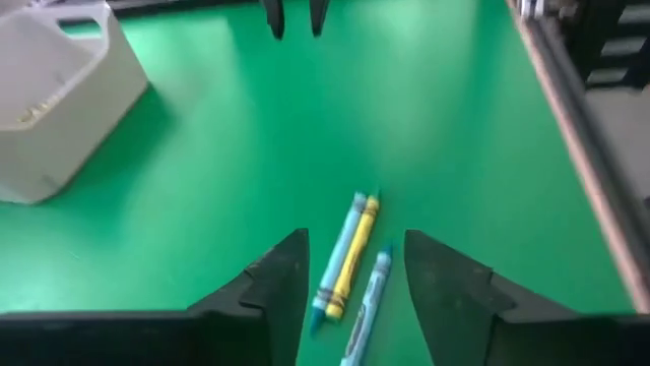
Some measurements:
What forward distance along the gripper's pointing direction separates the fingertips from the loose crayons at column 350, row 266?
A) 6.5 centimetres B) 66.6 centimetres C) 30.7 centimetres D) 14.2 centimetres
A) 6.5 centimetres
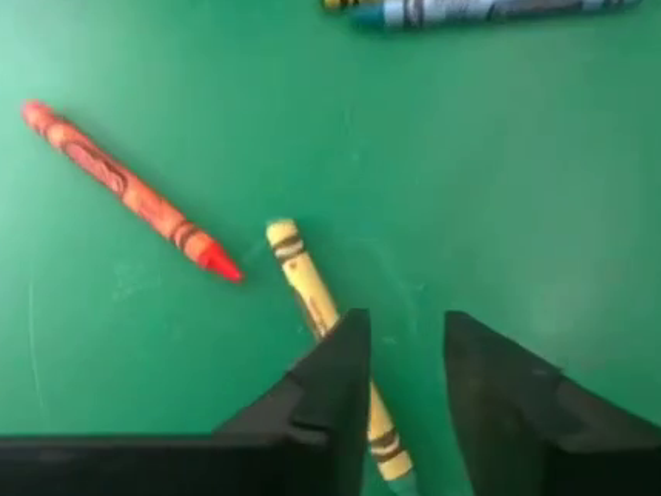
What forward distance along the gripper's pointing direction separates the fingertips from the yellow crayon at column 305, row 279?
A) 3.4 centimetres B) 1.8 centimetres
A) 3.4 centimetres
